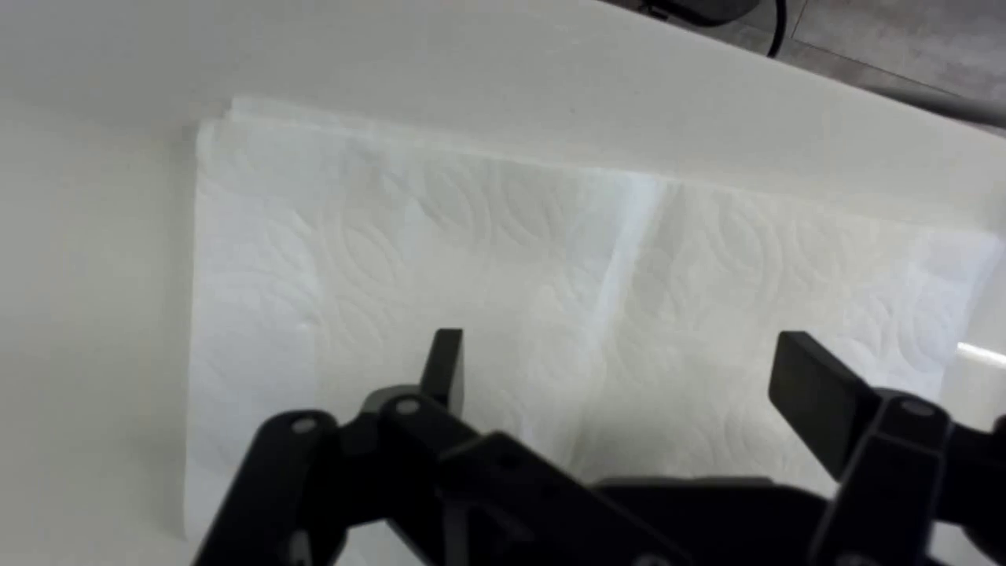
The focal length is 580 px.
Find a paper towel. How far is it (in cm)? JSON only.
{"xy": [623, 280], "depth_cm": 21.8}
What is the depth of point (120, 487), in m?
0.24
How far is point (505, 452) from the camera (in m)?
0.09
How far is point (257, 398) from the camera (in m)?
0.23
